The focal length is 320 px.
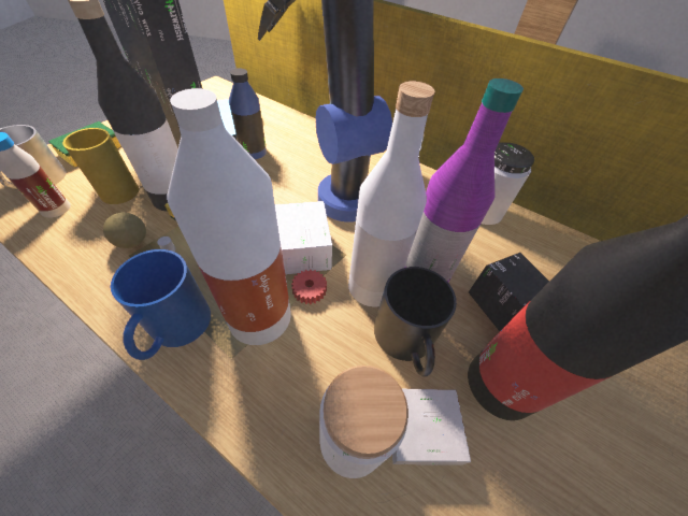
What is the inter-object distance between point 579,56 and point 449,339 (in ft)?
1.651

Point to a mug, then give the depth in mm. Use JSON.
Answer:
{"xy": [166, 314], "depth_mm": 370}

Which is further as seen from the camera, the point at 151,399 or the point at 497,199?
the point at 151,399

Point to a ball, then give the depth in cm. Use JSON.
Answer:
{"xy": [124, 230], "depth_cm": 49.0}

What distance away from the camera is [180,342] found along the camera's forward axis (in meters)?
0.423

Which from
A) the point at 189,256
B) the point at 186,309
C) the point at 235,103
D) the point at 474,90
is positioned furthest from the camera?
the point at 474,90

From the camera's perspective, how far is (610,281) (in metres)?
0.225

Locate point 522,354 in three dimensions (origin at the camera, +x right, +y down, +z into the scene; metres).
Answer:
(0.172, 0.093, 0.311)

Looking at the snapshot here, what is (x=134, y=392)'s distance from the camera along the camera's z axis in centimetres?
111.0

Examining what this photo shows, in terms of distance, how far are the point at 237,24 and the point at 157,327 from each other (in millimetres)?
878

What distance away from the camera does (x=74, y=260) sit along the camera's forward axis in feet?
1.664

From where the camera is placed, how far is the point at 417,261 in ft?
1.478

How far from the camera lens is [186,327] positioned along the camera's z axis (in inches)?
16.08

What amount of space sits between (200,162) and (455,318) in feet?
1.307

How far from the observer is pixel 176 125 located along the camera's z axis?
545 mm

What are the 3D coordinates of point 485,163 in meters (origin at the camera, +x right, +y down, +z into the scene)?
(0.145, -0.097, 0.332)

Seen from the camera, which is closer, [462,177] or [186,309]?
[462,177]

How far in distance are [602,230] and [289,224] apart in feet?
2.115

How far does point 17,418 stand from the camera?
1042mm

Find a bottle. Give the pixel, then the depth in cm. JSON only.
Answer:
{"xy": [246, 114], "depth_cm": 61.9}
